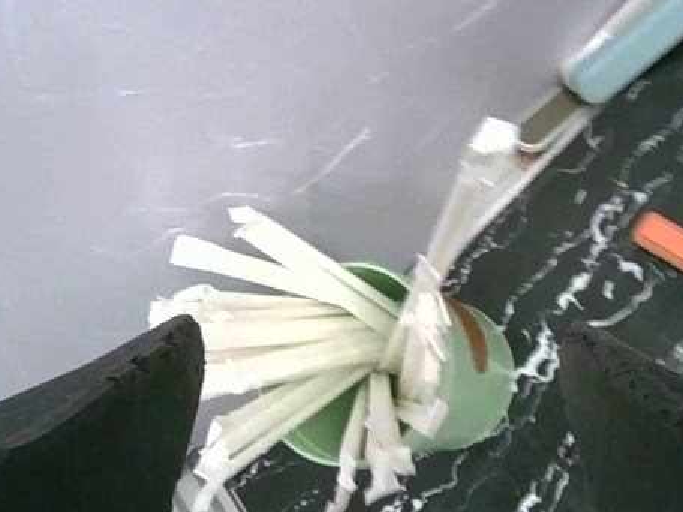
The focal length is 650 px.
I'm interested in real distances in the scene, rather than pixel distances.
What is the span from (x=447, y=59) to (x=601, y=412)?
294 millimetres

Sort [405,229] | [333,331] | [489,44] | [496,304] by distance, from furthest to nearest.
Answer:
[405,229] > [496,304] > [489,44] > [333,331]

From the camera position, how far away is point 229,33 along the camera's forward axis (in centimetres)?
27.4

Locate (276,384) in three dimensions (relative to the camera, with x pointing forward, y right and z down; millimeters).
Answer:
(331, -32, 65)

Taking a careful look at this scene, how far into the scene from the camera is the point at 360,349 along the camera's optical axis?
1.192 feet

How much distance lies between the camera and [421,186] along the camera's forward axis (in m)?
0.460

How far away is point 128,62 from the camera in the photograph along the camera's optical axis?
0.257 metres

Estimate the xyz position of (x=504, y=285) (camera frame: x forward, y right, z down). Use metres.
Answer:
(0.459, 0.118, 0.021)

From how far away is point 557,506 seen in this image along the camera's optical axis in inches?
16.18

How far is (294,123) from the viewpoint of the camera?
0.335m

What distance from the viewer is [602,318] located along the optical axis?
0.422 metres

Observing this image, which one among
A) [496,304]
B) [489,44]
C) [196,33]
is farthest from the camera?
[496,304]

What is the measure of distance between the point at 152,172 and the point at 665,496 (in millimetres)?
262

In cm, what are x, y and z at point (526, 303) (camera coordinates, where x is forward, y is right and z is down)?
(44.8, 13.1, 3.3)

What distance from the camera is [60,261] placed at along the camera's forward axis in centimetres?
31.0

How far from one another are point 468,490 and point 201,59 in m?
0.329

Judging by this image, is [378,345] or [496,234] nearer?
[378,345]

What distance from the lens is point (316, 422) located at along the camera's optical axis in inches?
13.65

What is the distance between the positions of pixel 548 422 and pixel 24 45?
365 millimetres

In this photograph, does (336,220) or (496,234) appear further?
(496,234)

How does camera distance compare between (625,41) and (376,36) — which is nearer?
(376,36)

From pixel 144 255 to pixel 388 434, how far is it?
0.529 feet

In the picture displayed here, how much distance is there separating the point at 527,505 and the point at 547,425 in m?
0.054
